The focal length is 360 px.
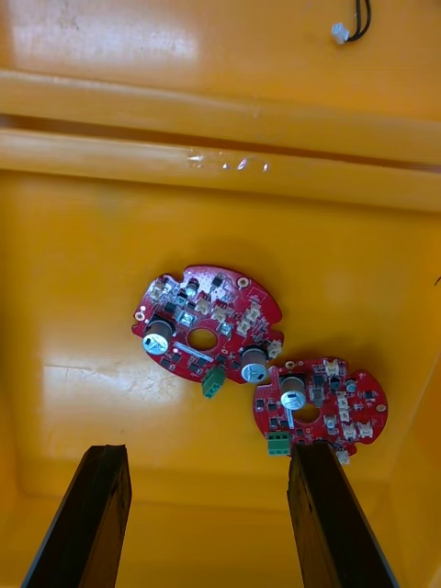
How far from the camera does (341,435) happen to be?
0.259 metres

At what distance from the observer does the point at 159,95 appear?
0.132m

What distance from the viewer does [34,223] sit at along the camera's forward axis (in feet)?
0.693

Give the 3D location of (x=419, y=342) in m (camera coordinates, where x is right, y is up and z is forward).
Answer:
(0.141, -0.039, 0.243)

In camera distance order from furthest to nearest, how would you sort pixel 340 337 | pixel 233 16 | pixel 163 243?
pixel 340 337
pixel 163 243
pixel 233 16

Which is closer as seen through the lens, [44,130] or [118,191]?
[44,130]

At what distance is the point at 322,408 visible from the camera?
0.827ft

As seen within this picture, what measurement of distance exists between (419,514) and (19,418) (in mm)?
299

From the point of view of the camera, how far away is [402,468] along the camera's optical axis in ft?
0.908

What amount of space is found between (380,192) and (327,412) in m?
0.167

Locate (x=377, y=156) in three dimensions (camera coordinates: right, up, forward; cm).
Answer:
(6.4, 5.0, 13.9)

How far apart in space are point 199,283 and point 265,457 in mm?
157

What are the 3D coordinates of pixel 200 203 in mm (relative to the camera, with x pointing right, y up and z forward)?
(-6, 47, 207)

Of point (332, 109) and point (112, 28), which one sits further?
point (112, 28)

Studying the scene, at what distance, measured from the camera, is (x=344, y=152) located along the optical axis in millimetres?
138

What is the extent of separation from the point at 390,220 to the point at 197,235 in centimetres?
11.4

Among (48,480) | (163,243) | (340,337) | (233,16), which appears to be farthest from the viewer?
(48,480)

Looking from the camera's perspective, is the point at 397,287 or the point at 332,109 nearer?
the point at 332,109

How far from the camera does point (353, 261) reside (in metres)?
0.221

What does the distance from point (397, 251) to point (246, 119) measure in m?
0.137

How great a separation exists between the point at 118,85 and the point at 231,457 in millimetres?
258

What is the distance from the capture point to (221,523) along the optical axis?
290 mm

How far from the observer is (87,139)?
138 mm
